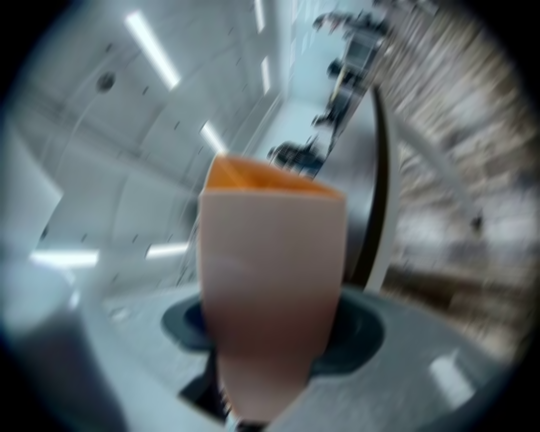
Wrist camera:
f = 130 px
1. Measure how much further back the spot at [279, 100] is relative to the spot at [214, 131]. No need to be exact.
1.1 m
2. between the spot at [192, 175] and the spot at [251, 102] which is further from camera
the spot at [251, 102]
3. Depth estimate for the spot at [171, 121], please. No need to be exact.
2.0 m
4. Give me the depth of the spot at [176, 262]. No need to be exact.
3.4 m
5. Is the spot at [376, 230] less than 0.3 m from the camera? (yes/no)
yes
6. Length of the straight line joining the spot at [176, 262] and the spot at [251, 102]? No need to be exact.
6.7 m
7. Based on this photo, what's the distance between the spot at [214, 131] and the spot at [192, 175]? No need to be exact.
1.6 m
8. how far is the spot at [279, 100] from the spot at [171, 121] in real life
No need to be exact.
4.7 m
